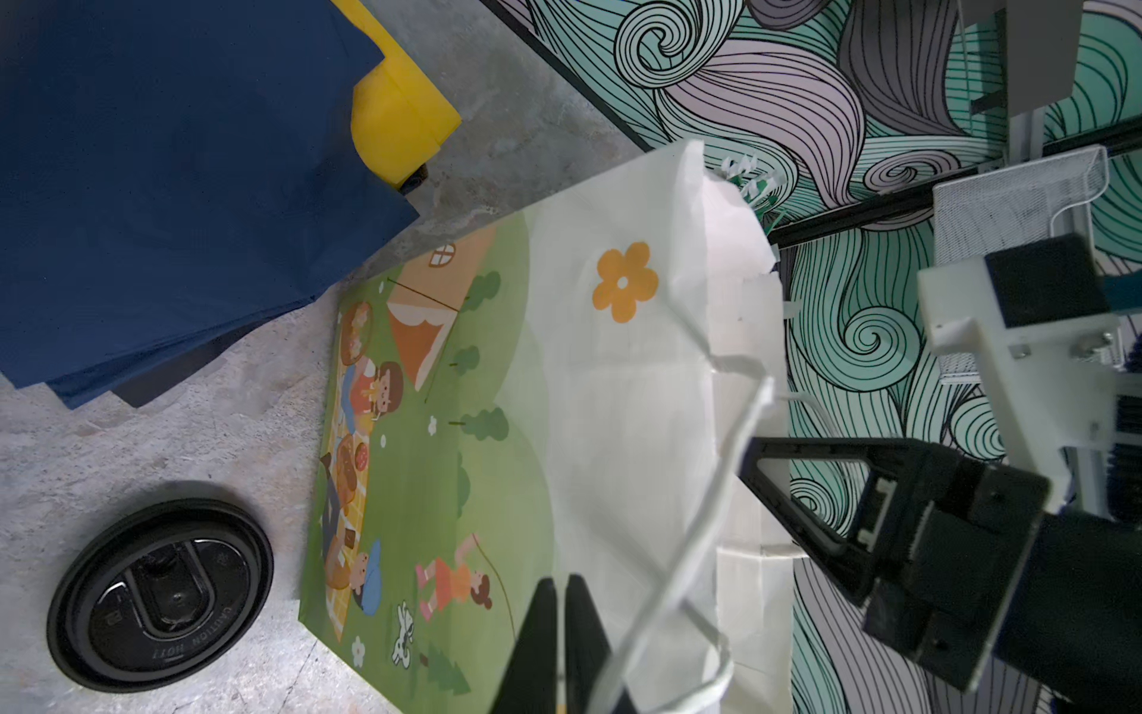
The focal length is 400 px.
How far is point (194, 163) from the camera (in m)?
0.203
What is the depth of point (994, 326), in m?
0.148
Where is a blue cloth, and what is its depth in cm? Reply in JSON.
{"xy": [192, 197], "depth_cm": 20.0}
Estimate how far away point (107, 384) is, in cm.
17.3
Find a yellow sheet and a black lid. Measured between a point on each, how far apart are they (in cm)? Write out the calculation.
Yellow sheet: at (406, 117), depth ≈ 28.2 cm
Black lid: at (160, 593), depth ≈ 21.2 cm
Offset in the image plane ≈ 29.6 cm
Depth offset = 28.2 - 21.2 = 7.0 cm
Total distance = √(offset in the image plane² + depth offset²) = √(29.6² + 7.0²) = 30.4 cm
